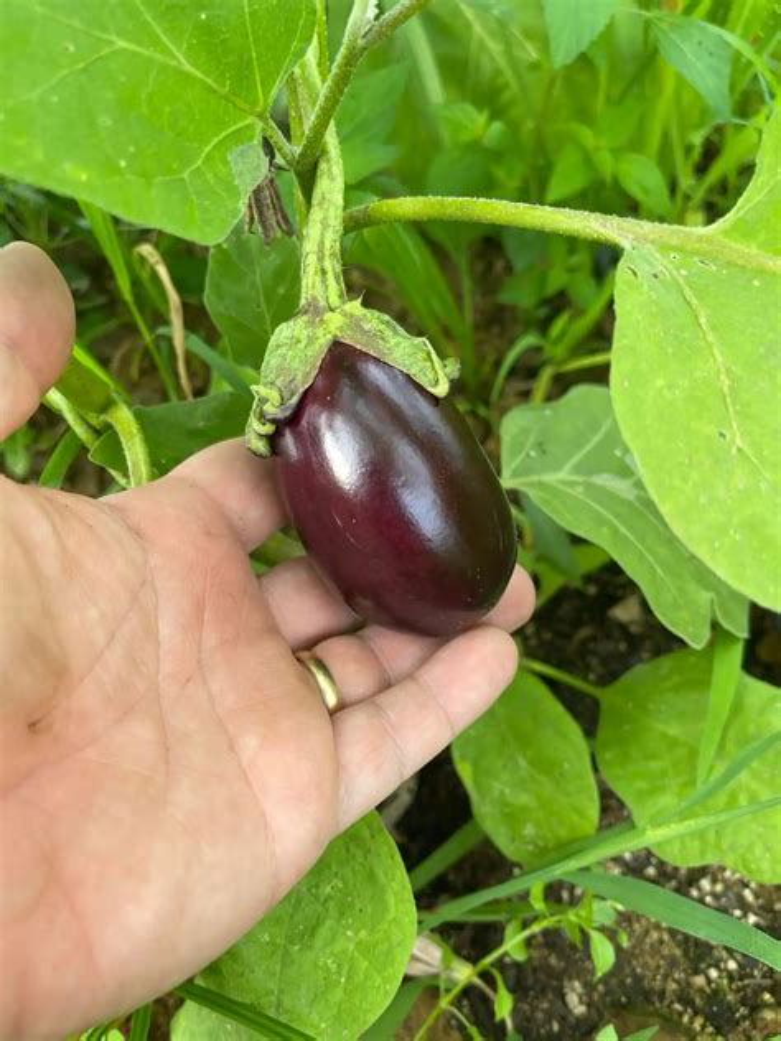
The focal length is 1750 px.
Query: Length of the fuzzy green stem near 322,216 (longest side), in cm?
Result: 5.7 cm.
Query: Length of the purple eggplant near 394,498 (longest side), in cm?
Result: 6.7 cm.
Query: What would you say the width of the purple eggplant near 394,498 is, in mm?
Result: 45 mm.
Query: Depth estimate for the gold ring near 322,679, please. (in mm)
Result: 431 mm.
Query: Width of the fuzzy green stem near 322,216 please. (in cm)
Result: 0.7 cm.
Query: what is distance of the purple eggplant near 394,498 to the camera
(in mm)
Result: 387 mm.
